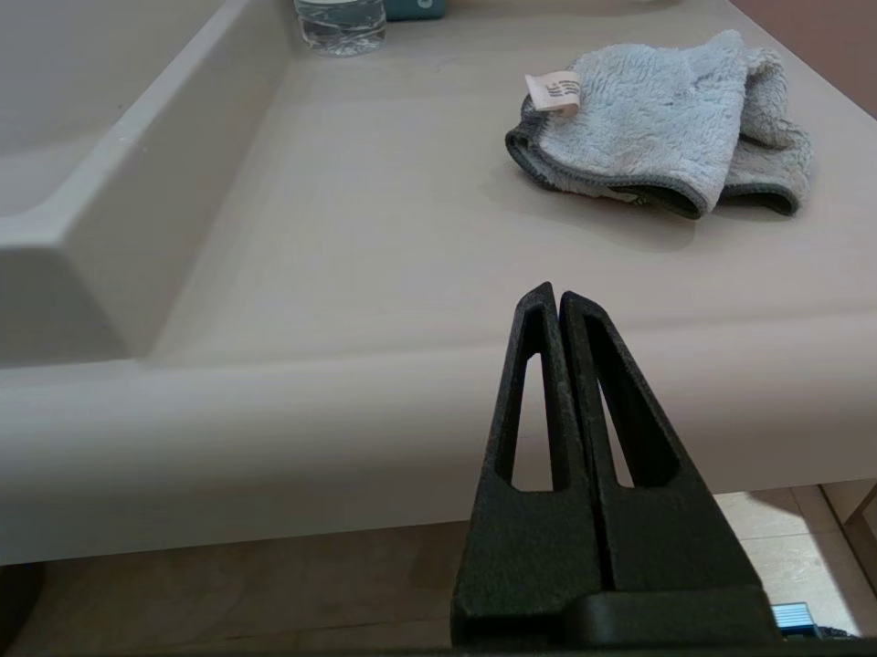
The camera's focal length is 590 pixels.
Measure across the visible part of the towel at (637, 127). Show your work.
Real size: about 14.5 cm
Edges: (507, 134), (788, 120)
Apparent size = sqrt((788 - 507)^2 + (134 - 120)^2) = 281 px
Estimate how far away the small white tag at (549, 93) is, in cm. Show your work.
Real size: about 2.4 cm
Edges: (530, 93), (580, 93)
Apparent size = 580 - 530 = 50 px
Distance = focal length * real size / apparent size = 590 * 2.4 / 50 = 28.3 cm
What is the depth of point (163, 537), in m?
0.220
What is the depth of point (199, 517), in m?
0.215
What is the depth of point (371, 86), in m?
0.393
